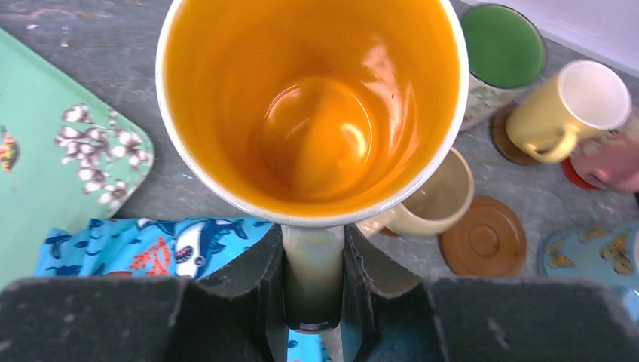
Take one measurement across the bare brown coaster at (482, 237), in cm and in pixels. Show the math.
True size ≈ 11.1 cm
Edge pixels: (438, 236), (525, 236)
Size in pixels = 525 − 438 = 87 px
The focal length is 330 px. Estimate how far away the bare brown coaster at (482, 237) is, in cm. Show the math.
Depth = focal length × true size ÷ size in pixels = 330 × 11.1 ÷ 87 = 42.1 cm
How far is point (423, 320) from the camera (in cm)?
3.8
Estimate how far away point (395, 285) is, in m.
0.07
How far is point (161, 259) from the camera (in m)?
0.34
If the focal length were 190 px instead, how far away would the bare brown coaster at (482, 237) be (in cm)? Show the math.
Depth = focal length × true size ÷ size in pixels = 190 × 11.1 ÷ 87 = 24.2 cm
